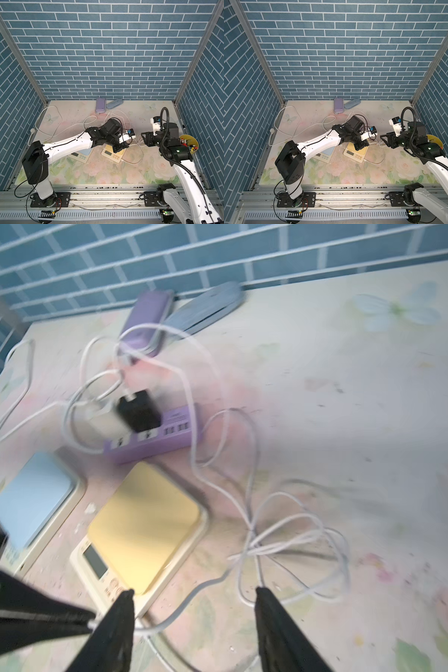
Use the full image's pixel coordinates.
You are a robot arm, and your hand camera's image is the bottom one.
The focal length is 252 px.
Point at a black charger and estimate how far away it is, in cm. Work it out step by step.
Location: (138, 410)
Endpoints: (123, 422), (155, 402)
Size in the image = √((155 - 123)² + (422 - 402)²) = 38 px
True size ≈ 5.7 cm
Distance = focal length × true size / size in the image = 252 × 5.7 / 38 = 37.8 cm
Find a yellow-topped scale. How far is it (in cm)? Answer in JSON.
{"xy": [145, 522], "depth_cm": 33.3}
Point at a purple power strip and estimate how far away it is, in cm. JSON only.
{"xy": [156, 441], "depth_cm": 39.1}
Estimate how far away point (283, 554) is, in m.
0.29
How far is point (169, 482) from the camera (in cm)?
34.6
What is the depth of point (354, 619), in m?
0.25
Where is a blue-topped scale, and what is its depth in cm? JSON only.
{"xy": [36, 502], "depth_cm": 41.4}
